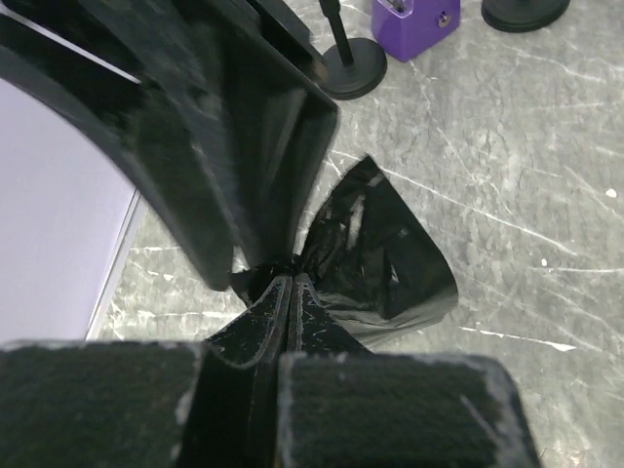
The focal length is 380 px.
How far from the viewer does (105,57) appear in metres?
0.130

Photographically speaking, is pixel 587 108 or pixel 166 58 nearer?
pixel 166 58

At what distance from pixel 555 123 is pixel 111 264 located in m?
0.668

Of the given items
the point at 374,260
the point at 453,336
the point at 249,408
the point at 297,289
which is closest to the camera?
the point at 249,408

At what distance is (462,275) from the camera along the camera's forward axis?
43.2 cm

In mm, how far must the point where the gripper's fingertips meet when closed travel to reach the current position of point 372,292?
46

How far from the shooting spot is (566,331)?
381mm

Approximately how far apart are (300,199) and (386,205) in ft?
0.138

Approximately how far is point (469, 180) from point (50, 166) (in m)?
0.564

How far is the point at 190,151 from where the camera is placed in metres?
0.162

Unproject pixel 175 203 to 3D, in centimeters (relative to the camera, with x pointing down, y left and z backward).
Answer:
(-1.3, 5.4, -15.4)

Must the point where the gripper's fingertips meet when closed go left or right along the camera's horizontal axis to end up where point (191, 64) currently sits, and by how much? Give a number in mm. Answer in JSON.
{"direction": "left", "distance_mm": 27}

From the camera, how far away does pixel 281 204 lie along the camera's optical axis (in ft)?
0.484

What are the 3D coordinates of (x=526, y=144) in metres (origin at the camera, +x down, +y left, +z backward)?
(-0.112, -0.263, -0.461)

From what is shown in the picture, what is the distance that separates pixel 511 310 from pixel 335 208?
32.6 centimetres

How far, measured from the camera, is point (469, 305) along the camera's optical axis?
16.47 inches

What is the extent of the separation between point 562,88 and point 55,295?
744 mm

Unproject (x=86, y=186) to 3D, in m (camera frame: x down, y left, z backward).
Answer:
(-0.077, 0.347, -0.585)

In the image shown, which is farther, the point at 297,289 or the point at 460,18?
the point at 460,18

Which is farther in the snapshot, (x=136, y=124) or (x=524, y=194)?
(x=524, y=194)

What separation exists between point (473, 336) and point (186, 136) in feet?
1.201

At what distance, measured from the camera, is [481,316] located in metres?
0.411

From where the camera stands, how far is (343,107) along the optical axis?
1.859ft

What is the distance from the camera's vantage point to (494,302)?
1.350 feet

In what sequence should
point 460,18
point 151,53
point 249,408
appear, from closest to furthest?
point 249,408, point 151,53, point 460,18

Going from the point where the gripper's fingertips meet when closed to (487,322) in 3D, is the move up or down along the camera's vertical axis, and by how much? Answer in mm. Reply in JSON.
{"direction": "down", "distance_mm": 74}

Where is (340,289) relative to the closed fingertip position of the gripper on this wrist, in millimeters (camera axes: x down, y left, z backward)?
(6, -19, -22)
